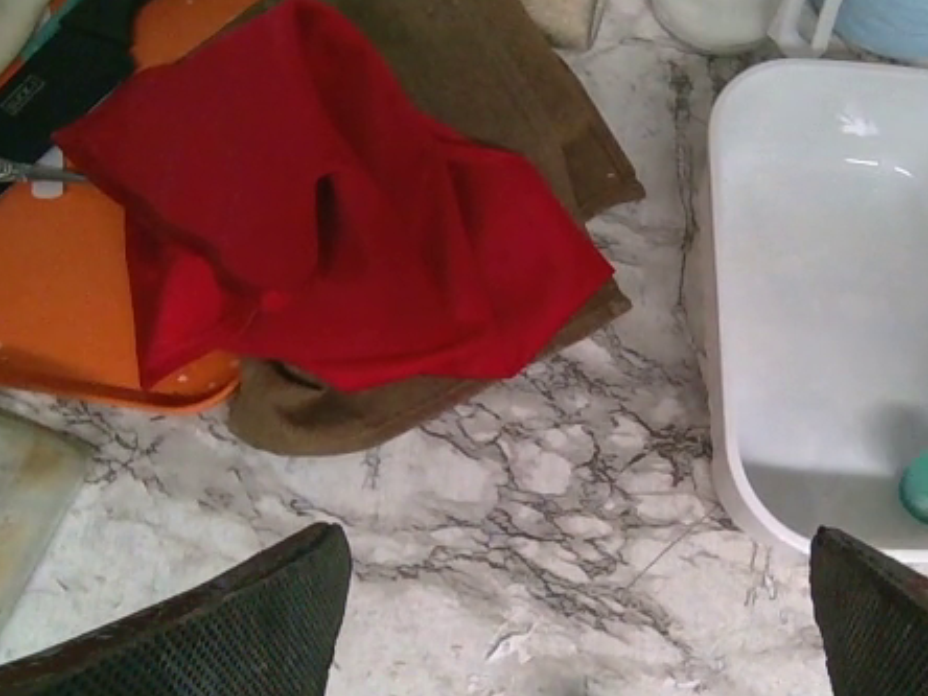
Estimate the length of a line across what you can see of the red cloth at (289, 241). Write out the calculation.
Real size ≈ 17.8 cm
Endpoints: (136, 318), (484, 145)
Size in the image = √((484 − 136)² + (318 − 145)²) = 389 px
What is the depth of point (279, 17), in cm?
28.4
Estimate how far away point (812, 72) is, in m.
0.401
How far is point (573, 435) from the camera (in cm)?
40.3
